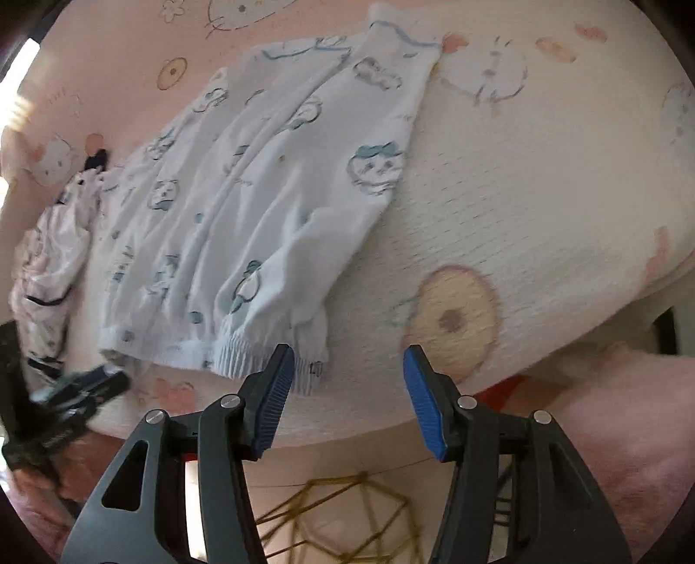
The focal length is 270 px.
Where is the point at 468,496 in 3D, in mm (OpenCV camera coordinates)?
(27, 46, 42)

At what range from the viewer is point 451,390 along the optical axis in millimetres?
85

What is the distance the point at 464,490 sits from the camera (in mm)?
44

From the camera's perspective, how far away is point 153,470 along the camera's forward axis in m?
0.044

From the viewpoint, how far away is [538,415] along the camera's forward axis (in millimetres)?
64

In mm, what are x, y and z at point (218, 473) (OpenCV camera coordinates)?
(-31, 45, 48)

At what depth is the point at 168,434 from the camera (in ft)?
0.201

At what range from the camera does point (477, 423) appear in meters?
0.065

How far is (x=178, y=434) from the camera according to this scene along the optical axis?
63mm

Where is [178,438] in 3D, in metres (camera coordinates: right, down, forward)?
(-0.053, 0.047, 0.062)

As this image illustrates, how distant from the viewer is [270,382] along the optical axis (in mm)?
91

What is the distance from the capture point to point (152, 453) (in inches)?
1.96
